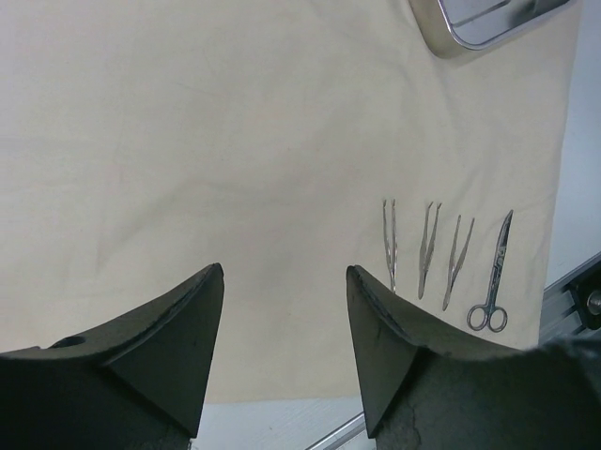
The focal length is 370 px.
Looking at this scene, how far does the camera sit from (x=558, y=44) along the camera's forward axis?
396 millimetres

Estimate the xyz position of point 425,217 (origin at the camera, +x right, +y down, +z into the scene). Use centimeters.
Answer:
(13.0, -1.2, 37.7)

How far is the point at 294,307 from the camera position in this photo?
0.35m

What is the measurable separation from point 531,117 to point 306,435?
41.2 centimetres

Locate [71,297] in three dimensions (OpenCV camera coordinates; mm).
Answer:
(-192, 58, 310)

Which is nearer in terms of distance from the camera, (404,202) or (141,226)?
(141,226)

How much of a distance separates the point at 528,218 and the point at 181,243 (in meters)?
0.37

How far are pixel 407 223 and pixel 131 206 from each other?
0.26 meters

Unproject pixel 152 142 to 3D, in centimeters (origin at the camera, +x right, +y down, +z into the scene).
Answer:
(-12.5, -7.4, 31.4)

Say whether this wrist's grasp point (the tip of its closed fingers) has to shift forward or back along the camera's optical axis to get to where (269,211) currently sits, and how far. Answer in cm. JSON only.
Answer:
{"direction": "forward", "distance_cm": 19.2}

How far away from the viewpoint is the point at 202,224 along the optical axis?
1.079 ft

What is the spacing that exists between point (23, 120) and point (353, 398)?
392mm

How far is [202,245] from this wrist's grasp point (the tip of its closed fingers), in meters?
0.20

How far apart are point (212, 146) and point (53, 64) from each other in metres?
0.14

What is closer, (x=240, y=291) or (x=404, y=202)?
(x=240, y=291)

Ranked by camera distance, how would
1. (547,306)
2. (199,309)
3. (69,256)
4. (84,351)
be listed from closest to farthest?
(84,351), (199,309), (69,256), (547,306)

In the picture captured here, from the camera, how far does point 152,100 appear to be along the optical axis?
1.020 ft

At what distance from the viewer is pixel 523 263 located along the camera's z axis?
0.41m

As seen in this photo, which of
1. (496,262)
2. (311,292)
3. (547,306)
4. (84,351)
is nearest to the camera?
(84,351)

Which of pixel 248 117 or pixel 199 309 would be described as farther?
pixel 248 117

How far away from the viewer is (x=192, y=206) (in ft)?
1.07

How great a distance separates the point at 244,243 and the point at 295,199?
0.204ft

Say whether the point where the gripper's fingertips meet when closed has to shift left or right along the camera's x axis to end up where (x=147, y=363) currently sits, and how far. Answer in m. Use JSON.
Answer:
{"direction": "left", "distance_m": 0.026}

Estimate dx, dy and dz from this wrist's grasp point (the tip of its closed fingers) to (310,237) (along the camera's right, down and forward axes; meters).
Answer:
(0.016, -0.009, 0.203)

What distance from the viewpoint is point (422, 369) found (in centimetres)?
6.2

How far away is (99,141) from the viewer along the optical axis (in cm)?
30.4

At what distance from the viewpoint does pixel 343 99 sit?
0.35 meters
